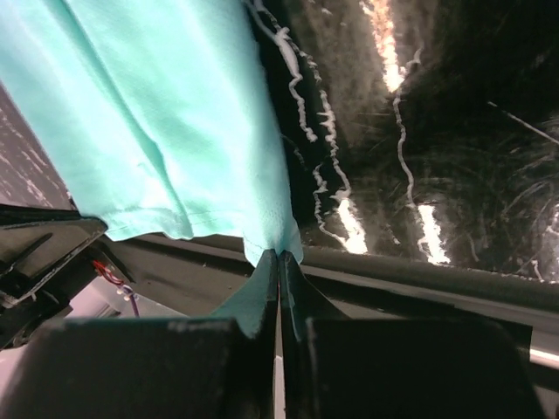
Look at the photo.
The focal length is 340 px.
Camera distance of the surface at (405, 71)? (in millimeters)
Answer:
Roughly 98 millimeters from the viewpoint.
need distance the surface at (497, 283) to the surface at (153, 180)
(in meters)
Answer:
My estimate is 0.188 meters.
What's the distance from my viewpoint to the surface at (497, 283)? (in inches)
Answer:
Maybe 5.2 inches.
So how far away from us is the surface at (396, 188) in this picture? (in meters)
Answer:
Roughly 0.128 meters.
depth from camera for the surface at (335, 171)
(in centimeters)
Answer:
The depth is 13.9 centimeters.
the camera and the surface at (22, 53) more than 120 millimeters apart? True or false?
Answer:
True
